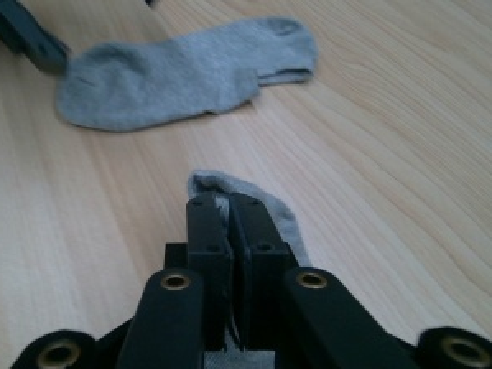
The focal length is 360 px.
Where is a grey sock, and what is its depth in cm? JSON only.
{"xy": [134, 86], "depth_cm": 23.7}
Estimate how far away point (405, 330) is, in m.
0.159
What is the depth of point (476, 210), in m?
0.194
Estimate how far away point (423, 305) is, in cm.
16.5
